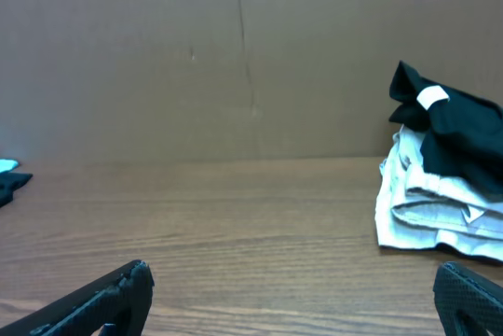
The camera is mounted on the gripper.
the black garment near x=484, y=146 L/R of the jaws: right
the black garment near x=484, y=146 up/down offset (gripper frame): 0.03 metres down
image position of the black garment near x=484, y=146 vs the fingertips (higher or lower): higher
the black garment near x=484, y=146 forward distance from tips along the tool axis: 0.21 metres
